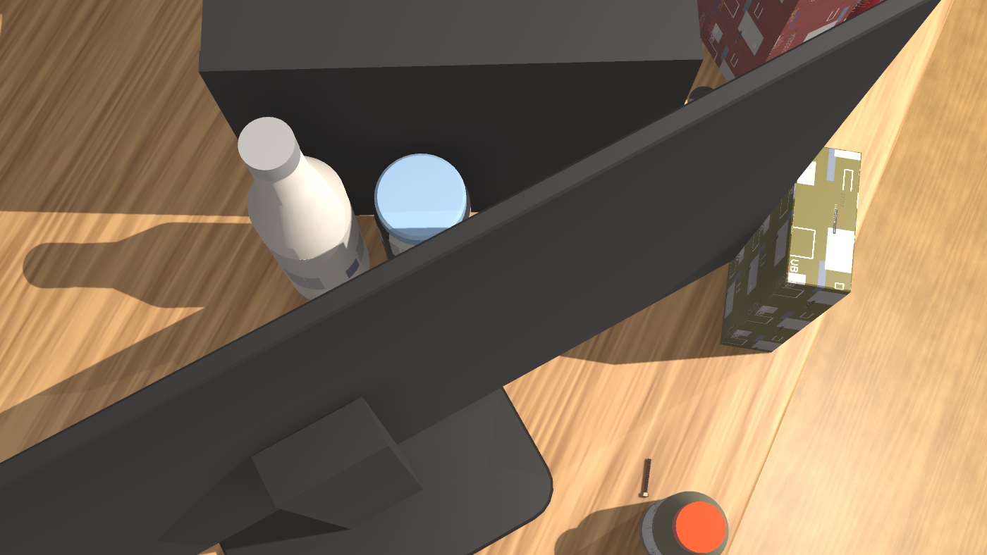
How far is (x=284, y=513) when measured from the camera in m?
0.73

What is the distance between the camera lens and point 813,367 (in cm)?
169.0

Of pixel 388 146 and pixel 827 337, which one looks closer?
pixel 388 146

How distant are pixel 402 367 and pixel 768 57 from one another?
15.88 inches

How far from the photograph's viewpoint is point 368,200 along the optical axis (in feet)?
2.51

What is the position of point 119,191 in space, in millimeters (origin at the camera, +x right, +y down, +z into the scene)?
(-279, -64, 800)

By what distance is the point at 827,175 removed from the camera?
619 mm

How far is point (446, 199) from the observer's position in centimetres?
65.8

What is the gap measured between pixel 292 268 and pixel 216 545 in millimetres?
202

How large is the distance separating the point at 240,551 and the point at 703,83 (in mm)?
482

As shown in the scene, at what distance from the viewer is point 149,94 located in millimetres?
820

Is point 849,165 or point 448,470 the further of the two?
point 448,470

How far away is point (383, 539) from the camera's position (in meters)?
0.72

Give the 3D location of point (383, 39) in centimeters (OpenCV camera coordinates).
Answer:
(-5.8, -12.6, 56.8)

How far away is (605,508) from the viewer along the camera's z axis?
29.20 inches

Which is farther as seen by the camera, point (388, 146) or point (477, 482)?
point (477, 482)

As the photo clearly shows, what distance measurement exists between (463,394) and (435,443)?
0.12 meters

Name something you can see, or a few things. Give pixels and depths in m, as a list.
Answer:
- bottle [300, 210]: 0.618 m
